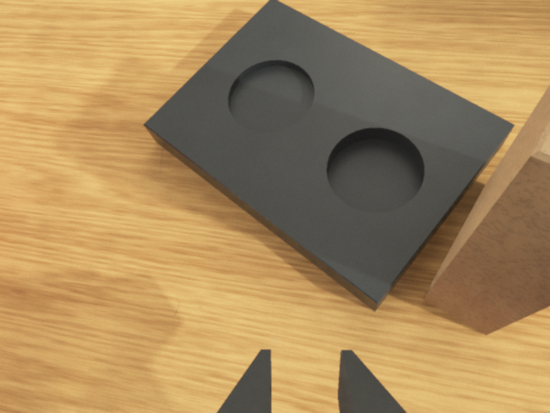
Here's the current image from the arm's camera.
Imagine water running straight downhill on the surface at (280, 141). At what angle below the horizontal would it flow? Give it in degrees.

About 0°

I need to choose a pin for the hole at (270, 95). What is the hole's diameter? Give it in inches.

About 1.5 inches

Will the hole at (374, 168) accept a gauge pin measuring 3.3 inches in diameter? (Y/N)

N

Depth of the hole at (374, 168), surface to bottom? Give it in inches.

About 0.4 inches

